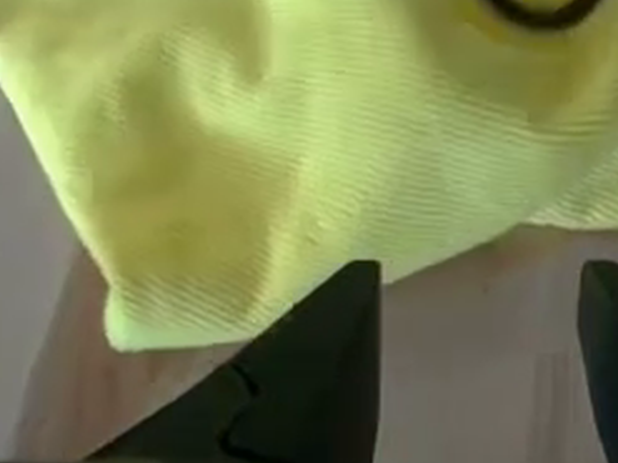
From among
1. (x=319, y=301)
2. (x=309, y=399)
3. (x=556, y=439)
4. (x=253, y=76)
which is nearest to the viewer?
(x=309, y=399)

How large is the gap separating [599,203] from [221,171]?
0.350ft

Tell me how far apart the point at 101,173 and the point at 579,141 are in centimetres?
13.5

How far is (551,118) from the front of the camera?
0.199 m

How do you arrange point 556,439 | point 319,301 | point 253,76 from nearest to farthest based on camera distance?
1. point 319,301
2. point 556,439
3. point 253,76

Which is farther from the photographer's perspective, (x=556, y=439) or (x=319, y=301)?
(x=556, y=439)

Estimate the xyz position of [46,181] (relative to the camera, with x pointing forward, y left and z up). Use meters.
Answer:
(0.259, 0.079, 0.016)

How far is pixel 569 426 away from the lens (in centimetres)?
20.2

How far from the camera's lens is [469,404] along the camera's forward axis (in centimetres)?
20.9

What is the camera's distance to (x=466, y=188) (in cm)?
20.8

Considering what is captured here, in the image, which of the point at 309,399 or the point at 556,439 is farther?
the point at 556,439

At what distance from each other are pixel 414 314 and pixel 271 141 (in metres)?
0.063

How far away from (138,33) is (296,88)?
2.21 inches

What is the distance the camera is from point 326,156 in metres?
0.224

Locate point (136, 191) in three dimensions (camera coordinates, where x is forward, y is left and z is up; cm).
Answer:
(24.1, 4.9, 1.2)

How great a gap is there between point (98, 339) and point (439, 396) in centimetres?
9.6

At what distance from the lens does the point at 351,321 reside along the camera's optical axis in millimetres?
85

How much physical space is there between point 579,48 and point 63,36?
0.156 meters

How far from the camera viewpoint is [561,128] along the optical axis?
0.198 metres

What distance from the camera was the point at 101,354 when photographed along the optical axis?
0.237 metres

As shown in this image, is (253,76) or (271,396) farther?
(253,76)

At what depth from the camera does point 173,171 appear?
242 mm

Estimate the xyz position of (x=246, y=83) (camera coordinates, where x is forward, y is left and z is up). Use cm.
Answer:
(23.8, 1.8, 4.3)
